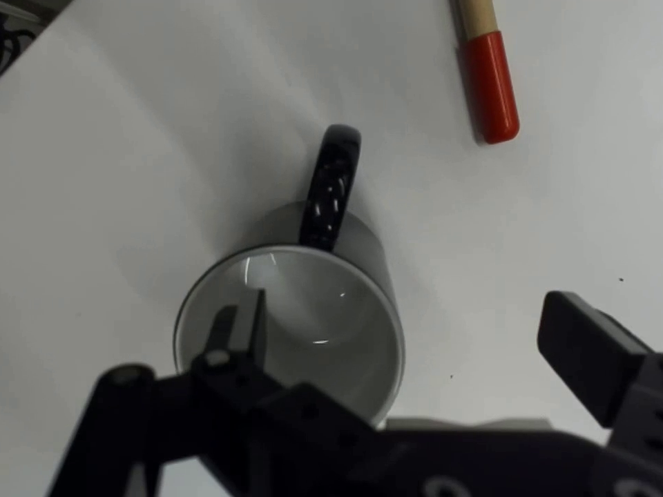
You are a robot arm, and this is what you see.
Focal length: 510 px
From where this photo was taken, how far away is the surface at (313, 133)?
0.258m
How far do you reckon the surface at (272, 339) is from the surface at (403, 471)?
0.203m
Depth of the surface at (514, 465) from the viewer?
0.090m
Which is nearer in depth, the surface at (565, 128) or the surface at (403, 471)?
the surface at (403, 471)
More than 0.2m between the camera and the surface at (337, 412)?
no
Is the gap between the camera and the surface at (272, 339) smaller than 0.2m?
no
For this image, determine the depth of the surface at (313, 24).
0.246m
